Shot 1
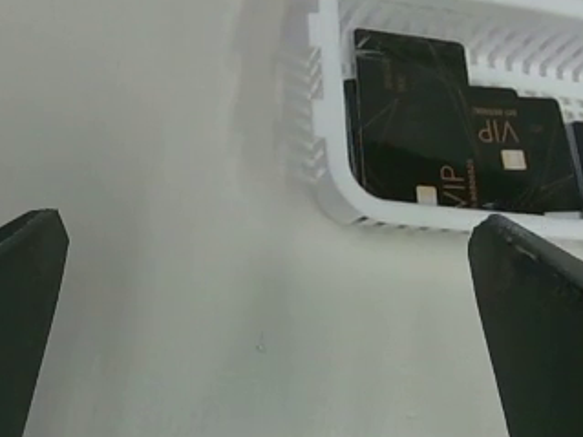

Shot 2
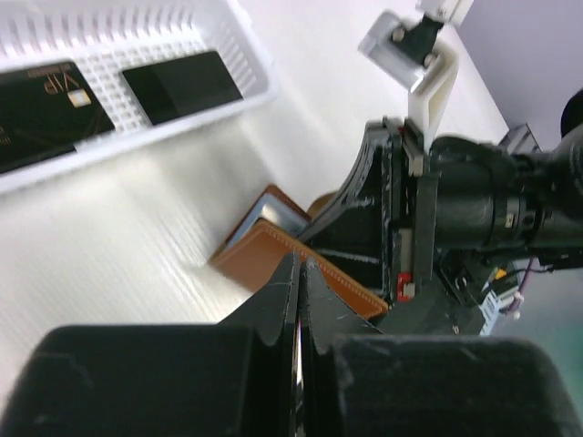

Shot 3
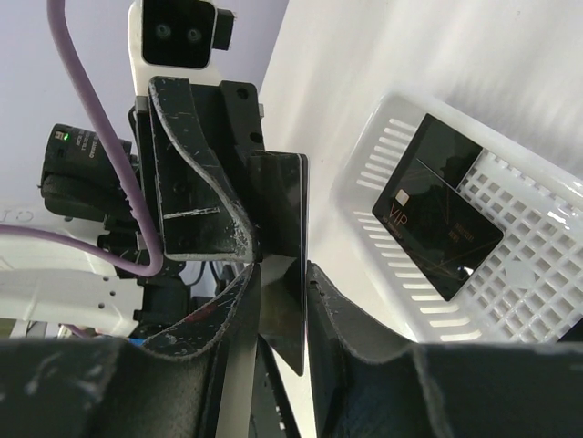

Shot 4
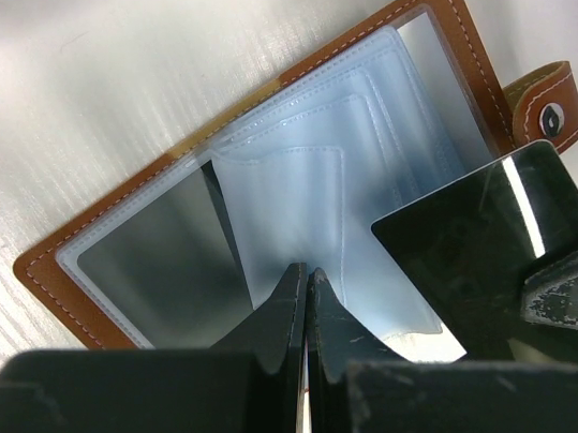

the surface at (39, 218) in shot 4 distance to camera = 12.9 cm
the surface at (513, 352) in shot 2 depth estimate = 3.2 cm
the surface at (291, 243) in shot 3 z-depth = 13.7 cm
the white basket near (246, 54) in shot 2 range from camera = 28.7 cm
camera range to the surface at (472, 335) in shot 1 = 28.6 cm
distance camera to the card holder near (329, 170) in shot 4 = 13.4 cm
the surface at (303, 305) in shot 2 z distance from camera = 9.2 cm
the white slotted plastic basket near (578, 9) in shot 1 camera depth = 30.5 cm
